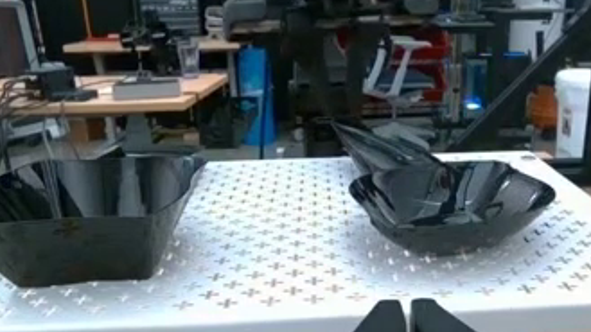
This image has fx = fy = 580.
Relative to the point at x=297, y=180, the point at x=552, y=18 is further back by 140.0 in.
From the viewpoint of this photo, the point at x=72, y=253 is 8.4 in away.
Of the point at x=209, y=246 and the point at x=60, y=29, the camera is closer to the point at x=209, y=246.
The distance of the point at x=218, y=81 from the point at x=60, y=29 is about 134.4 in.
In camera coordinates, the point at x=218, y=81 has a depth of 92.8 in.
The point at x=209, y=246 and the point at x=566, y=45 sit about 23.9 in from each other.
Judging by eye, the point at x=566, y=45 is 27.8 in from the camera.
The straight-line distance between the point at x=297, y=180 and the point at x=72, y=253 is 6.6 in.
